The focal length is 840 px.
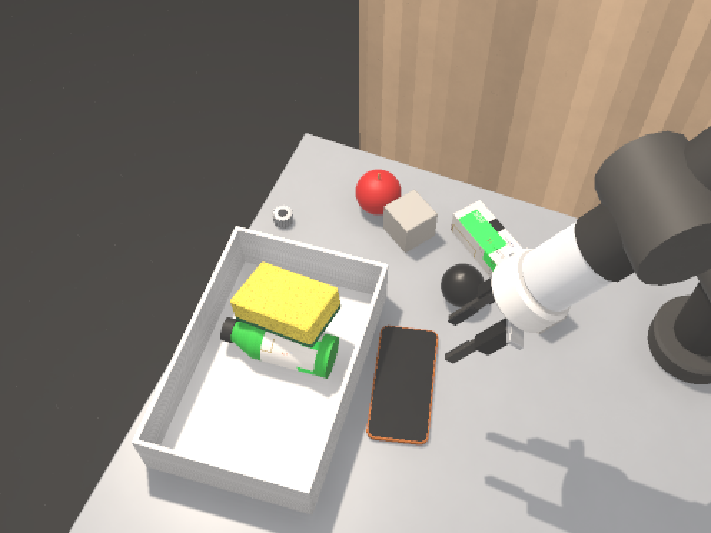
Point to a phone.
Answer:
(402, 386)

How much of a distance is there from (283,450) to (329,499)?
0.079 meters

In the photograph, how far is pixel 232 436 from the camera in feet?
3.252

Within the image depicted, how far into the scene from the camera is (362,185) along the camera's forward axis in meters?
1.136

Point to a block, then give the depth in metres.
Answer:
(409, 220), 1.102 metres

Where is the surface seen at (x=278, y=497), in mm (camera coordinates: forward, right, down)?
(925, -84, 254)

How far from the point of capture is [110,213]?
6.323 ft

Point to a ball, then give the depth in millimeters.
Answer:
(461, 285), 1045 millimeters

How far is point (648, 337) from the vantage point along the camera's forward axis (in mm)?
1051

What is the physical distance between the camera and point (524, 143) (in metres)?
1.433

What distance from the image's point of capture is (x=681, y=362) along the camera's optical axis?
3.290ft

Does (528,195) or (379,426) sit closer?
(379,426)

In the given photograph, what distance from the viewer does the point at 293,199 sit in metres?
1.187

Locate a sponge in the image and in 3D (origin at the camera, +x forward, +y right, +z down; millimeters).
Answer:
(286, 305), at (982, -80, 45)

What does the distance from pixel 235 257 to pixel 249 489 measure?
30.1 centimetres

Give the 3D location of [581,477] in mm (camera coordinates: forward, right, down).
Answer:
(961, 263, 246)

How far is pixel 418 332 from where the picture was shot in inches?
41.71

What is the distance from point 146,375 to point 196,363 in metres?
0.709

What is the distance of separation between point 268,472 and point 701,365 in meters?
0.535
